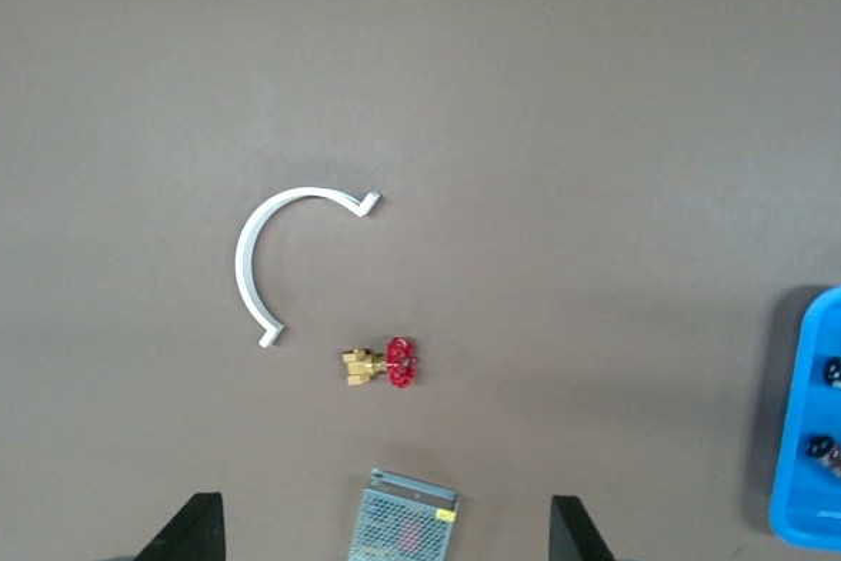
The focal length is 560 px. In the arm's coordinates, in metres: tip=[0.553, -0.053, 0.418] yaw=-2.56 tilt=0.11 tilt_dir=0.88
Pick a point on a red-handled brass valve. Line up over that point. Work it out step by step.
Red-handled brass valve: at (364, 364)
Where the gripper would land: (452, 328)
Error right in the image ≈ -0.091 m
Error up in the image ≈ -0.035 m
Image right, in the arm's axes = (cos(yaw), sin(yaw)) = (cos(-2.56), sin(-2.56)) = (-0.836, -0.549)
Image up, in the arm's axes = (-sin(yaw), cos(yaw)) = (0.549, -0.836)
Move = error right * image right + error up * image up = -0.091 * (-0.836, -0.549) + (-0.035) * (0.549, -0.836) = (0.057, 0.079) m
Goal = tip + move = (0.553, -0.053) + (0.057, 0.079) = (0.610, 0.026) m
Distance to move = sqrt(0.057^2 + 0.079^2) = 0.097 m
Already lined up (within 0.02 m)? 0.097 >= 0.02, so no
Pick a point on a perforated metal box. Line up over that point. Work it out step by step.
Perforated metal box: at (406, 518)
Where the gripper would land: (452, 328)
Error right in the image ≈ -0.051 m
Error up in the image ≈ -0.201 m
Image right, in the arm's axes = (cos(yaw), sin(yaw)) = (cos(-2.56), sin(-2.56)) = (-0.836, -0.549)
Image up, in the arm's axes = (-sin(yaw), cos(yaw)) = (0.549, -0.836)
Move = error right * image right + error up * image up = -0.051 * (-0.836, -0.549) + (-0.201) * (0.549, -0.836) = (-0.068, 0.196) m
Goal = tip + move = (0.553, -0.053) + (-0.068, 0.196) = (0.485, 0.143) m
Distance to move = sqrt((-0.068)^2 + 0.196^2) = 0.207 m
Already lined up (within 0.02 m)? 0.207 >= 0.02, so no
